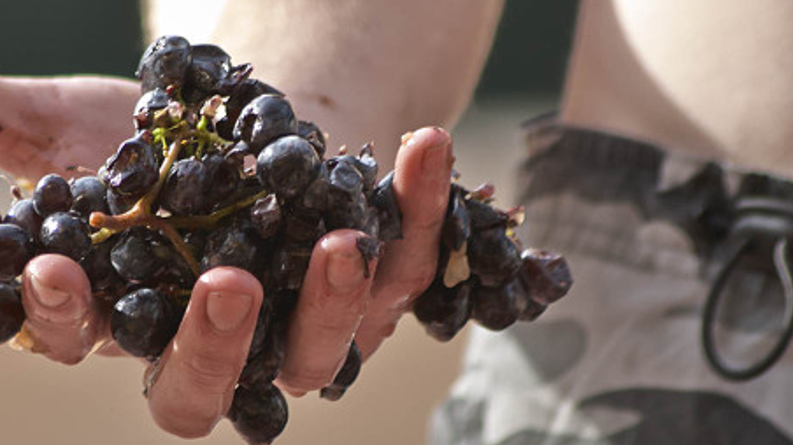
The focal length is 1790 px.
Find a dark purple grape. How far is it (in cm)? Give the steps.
Location: (144, 323)
Edge pixels: (144, 288), (144, 358)
Size in the image = 358 - 288 = 70 px
True size ≈ 1.8 cm
Depth = focal length * true size / size in the image = 1790 * 1.8 / 70 = 46.0 cm
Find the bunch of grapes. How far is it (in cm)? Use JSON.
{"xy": [206, 221], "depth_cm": 46.5}
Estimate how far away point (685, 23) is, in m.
0.608
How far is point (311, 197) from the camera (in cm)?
45.6
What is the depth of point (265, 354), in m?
0.476
